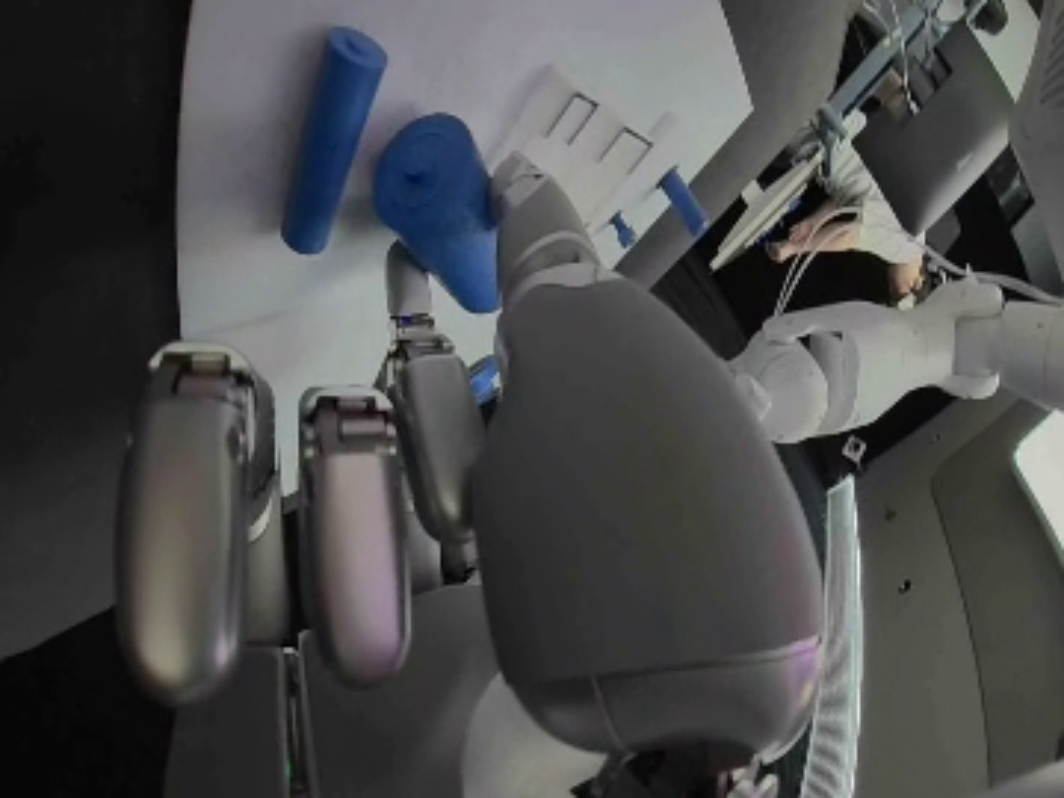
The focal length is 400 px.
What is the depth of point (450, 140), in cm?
11.2
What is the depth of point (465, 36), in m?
0.100
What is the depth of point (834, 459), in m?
2.226
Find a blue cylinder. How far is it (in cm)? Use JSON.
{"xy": [350, 69], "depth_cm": 7.2}
